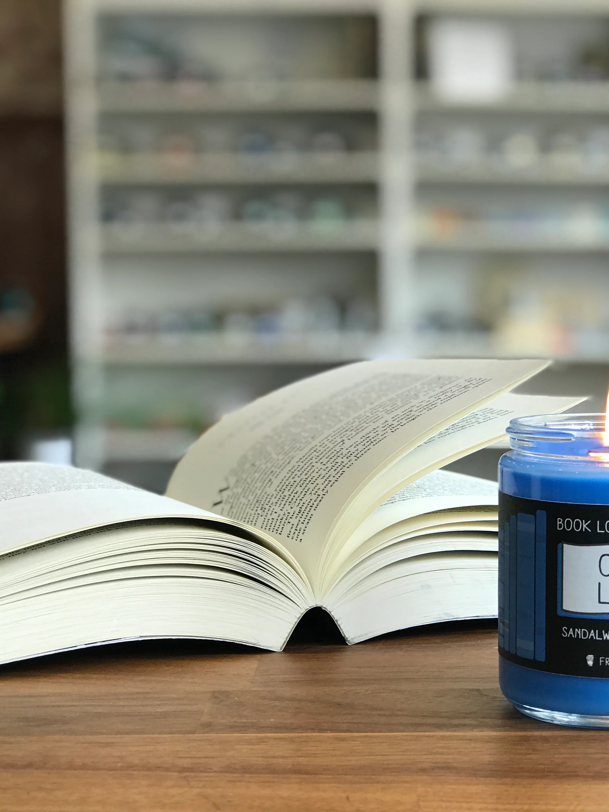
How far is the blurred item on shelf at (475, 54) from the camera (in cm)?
391.2
